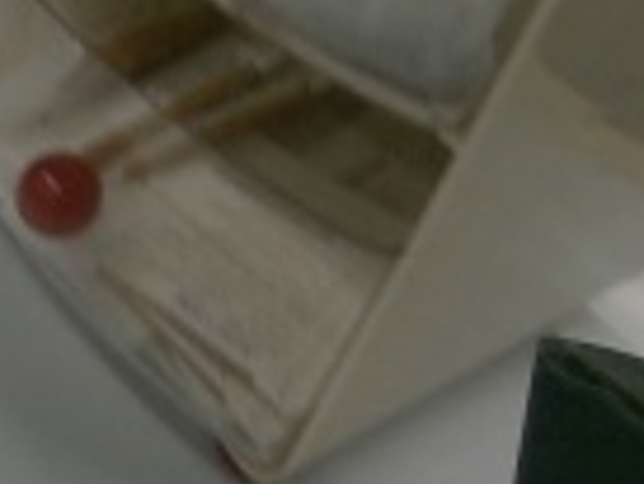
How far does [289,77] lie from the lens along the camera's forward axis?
178 millimetres

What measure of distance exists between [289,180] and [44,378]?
0.281 ft

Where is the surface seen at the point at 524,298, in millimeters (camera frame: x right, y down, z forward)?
(43, 13, 246)

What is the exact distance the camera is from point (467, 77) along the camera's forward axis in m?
0.158

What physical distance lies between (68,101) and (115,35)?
2.1 cm

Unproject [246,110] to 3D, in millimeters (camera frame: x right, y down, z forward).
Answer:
(-14, -23, 186)

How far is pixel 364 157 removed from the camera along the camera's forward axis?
0.174m

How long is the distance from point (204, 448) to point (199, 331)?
4.1 centimetres

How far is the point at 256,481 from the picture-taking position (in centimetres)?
23.3

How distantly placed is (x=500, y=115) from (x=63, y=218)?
8.1cm

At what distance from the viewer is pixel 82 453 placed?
219 mm

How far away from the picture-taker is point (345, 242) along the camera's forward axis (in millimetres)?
182

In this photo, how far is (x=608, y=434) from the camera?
0.090m

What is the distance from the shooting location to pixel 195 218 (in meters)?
0.200

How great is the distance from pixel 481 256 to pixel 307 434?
0.046 metres

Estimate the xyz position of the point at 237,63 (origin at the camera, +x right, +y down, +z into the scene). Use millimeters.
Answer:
(-15, -31, 184)

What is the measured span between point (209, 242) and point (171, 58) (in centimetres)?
3.5

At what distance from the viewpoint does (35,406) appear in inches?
8.83
